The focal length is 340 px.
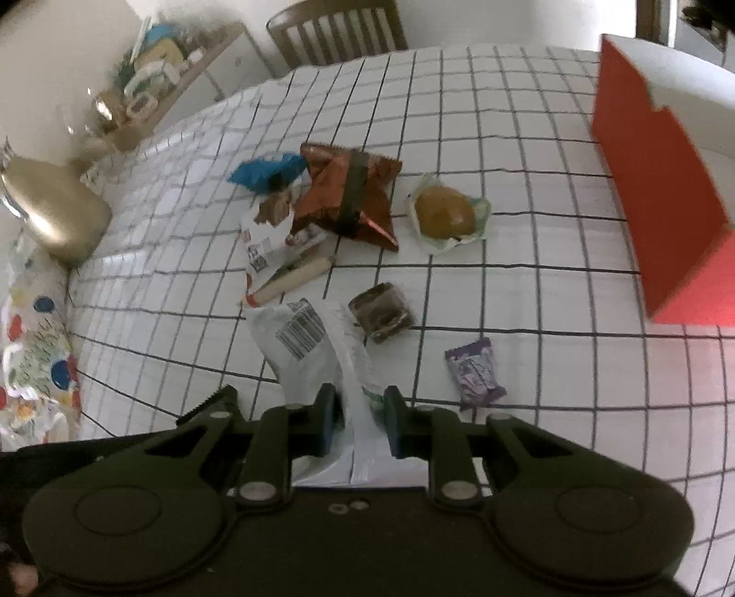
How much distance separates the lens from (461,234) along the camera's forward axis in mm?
224

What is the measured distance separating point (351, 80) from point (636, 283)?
41.3cm

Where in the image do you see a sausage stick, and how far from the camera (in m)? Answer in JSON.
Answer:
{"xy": [295, 280], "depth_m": 0.262}

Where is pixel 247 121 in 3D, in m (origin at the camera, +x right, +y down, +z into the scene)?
(-0.162, -0.277, 0.418)

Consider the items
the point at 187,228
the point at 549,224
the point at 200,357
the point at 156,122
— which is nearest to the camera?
the point at 549,224

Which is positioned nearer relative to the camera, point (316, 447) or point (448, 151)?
point (316, 447)

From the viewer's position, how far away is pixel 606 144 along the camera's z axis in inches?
8.26

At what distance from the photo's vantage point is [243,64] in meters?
0.83

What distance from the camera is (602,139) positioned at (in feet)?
0.70

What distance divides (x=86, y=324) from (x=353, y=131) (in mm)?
443

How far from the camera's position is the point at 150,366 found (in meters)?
0.29

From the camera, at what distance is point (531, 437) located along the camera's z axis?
0.07 meters

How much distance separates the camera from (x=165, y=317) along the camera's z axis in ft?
1.01

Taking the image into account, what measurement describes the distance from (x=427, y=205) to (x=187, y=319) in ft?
0.78

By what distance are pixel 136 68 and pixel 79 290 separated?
71.0cm

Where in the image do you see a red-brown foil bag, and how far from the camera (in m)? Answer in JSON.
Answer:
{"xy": [348, 193], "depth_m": 0.229}

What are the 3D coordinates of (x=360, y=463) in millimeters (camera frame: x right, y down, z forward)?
(0, 57, 122)

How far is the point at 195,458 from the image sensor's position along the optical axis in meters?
0.06

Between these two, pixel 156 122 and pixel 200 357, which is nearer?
pixel 200 357

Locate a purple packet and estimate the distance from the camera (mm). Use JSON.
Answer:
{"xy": [476, 374], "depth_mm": 187}

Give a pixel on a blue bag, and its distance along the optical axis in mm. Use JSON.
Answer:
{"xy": [268, 171], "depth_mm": 297}

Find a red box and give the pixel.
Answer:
(656, 184)

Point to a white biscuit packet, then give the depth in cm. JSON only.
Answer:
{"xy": [271, 229], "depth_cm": 26.3}
